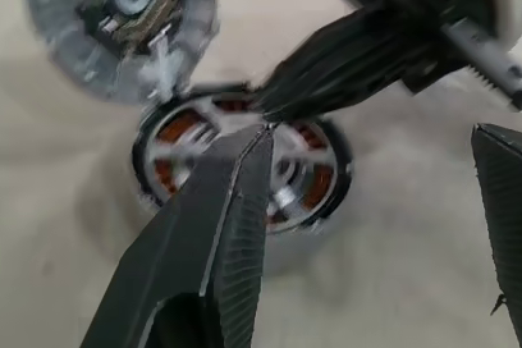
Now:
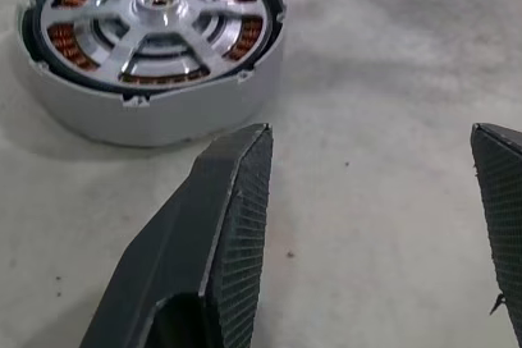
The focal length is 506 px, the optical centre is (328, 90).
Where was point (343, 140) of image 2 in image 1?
[398, 287]
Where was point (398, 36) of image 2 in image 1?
[444, 185]
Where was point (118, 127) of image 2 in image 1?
hidden
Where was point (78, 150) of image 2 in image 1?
hidden
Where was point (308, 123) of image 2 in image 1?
[366, 267]
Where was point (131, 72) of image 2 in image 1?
hidden
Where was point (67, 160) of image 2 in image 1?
hidden
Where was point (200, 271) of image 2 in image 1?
on the gripper
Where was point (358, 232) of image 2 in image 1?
out of view
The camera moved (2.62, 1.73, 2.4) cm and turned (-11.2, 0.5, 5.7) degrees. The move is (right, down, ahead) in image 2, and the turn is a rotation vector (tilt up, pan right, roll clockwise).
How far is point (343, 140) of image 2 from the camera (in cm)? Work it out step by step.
Same point in image 1: (398, 287)
Lens distortion: small
With the camera's turn undone = (398, 287) rotated by (11.2, -0.5, -5.7) degrees = (403, 173)
Shift in x = 403 − 343 = 60 px
Pixels from centre = 403 − 328 = 75 px
Depth = (focal length × move right − pixels from centre × move ahead) ÷ shift = (506 × 2.62 − 75 × 2.4) ÷ 60 = (1325.72 − 180) ÷ 60 = 1145.72 ÷ 60 = 19.1 cm
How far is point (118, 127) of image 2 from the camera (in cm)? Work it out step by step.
Same point in image 1: hidden, so can't triangulate
Estimated depth ≈ 16.2 cm
